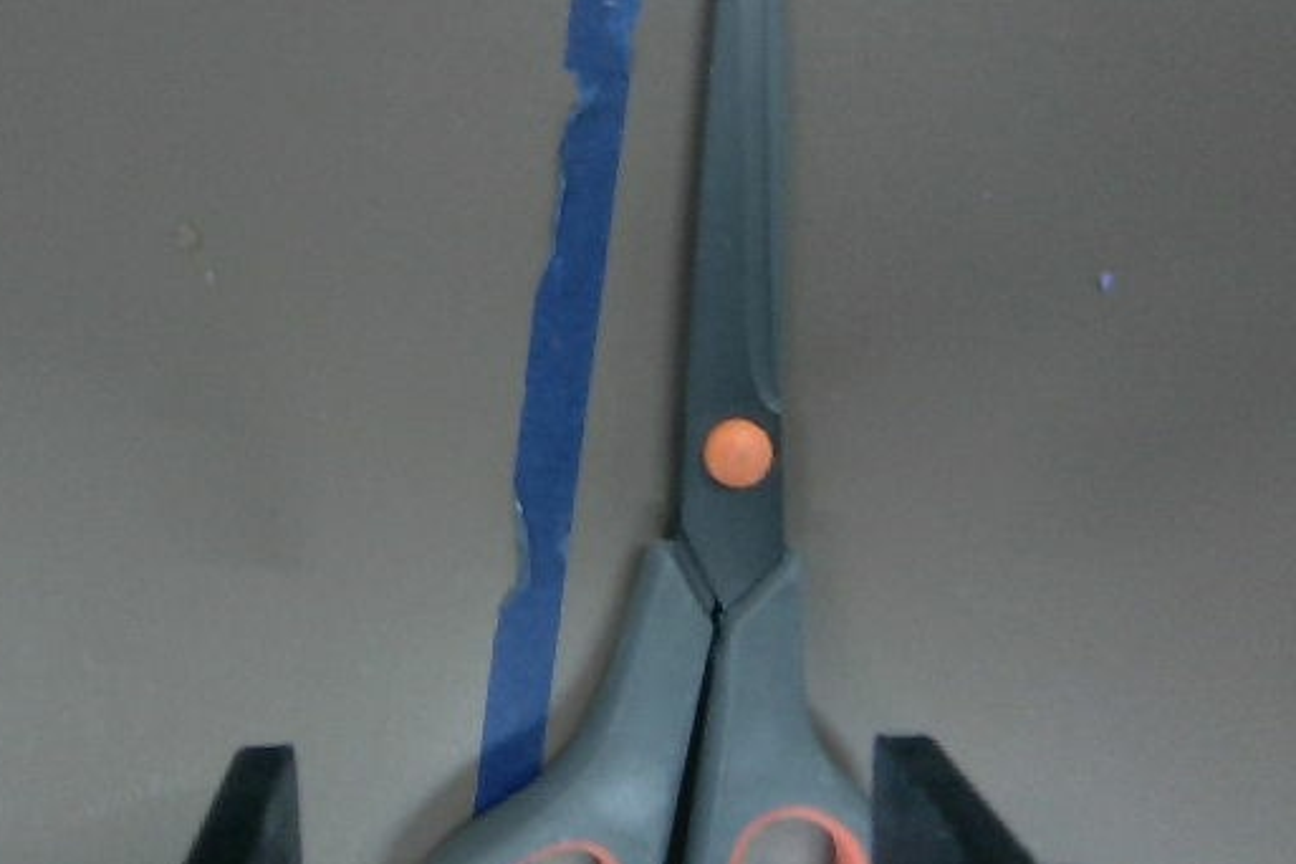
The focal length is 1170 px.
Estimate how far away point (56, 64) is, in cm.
16.7
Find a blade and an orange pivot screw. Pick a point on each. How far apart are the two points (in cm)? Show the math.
Blade: pixel (731, 531), depth ≈ 17.8 cm
Orange pivot screw: pixel (736, 450), depth ≈ 17.5 cm
Gap across the image ≈ 1.2 cm
Depth gap = 17.8 - 17.5 = 0.3 cm
Straight-line distance = sqrt(gap across the image^2 + depth gap^2) = sqrt(1.2^2 + 0.3^2) = 1.2 cm
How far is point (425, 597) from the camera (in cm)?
18.3
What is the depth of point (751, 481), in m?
0.18
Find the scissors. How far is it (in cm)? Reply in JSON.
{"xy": [698, 746], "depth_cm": 18.5}
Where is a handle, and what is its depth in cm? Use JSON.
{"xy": [602, 804], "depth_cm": 18.6}
